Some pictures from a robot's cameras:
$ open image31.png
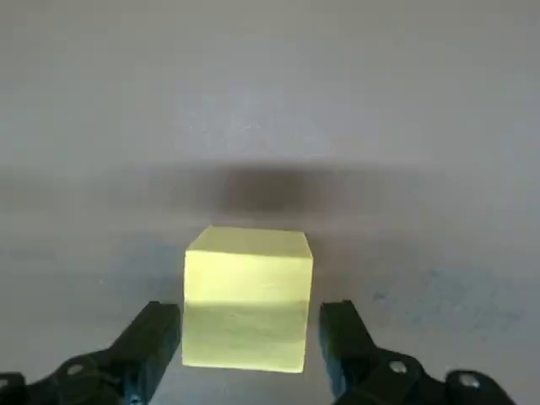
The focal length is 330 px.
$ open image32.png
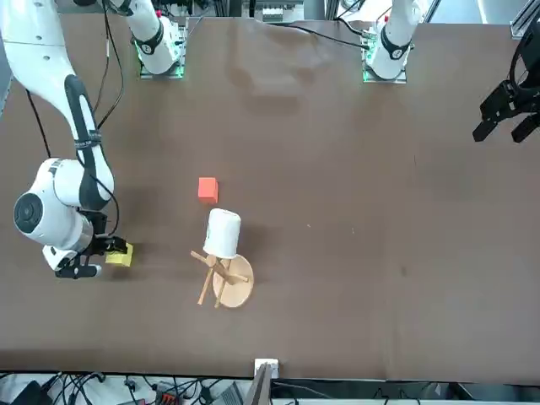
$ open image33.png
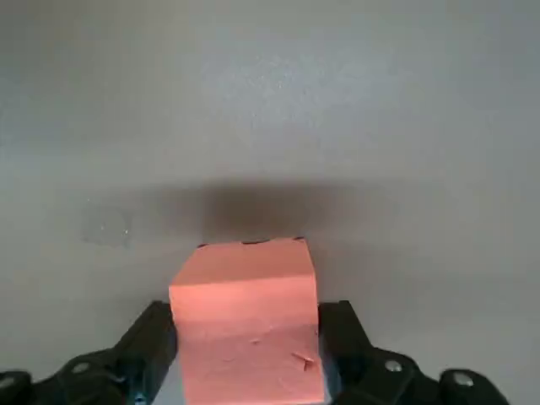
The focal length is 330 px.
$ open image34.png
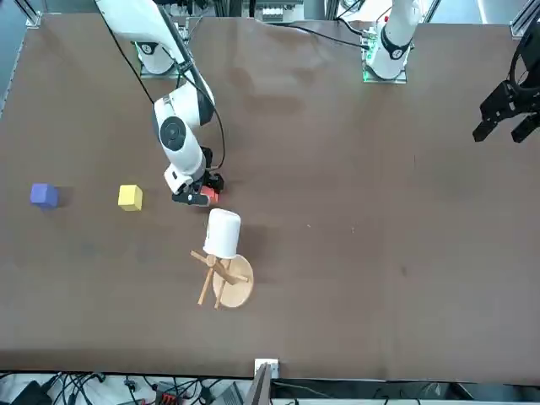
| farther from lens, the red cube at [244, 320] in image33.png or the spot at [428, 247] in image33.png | The spot at [428, 247] in image33.png. |
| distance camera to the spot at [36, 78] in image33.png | 7.1 in. |
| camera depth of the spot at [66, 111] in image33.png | 7.2 in. |
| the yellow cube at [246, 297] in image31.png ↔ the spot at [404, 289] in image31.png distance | 4.7 in. |
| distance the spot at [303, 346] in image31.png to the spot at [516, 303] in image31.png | 6.5 in. |
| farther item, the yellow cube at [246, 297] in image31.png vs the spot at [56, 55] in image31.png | The spot at [56, 55] in image31.png. |
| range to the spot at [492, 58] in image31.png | 7.9 in. |
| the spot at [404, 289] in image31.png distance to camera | 8.6 in. |
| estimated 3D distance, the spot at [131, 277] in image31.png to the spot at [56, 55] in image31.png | 5.8 in. |
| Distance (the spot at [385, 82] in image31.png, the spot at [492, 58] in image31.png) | 2.7 in. |
